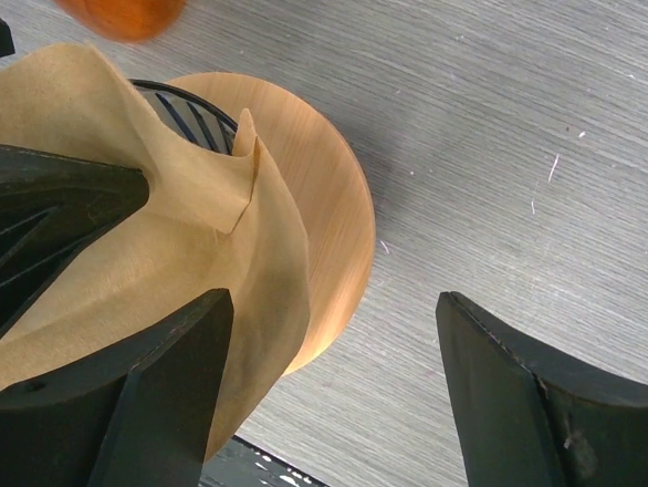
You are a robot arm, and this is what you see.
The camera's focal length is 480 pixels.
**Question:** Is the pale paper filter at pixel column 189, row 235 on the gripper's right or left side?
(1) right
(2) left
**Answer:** (2)

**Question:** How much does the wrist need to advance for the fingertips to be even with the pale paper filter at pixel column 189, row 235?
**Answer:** 0.019 metres

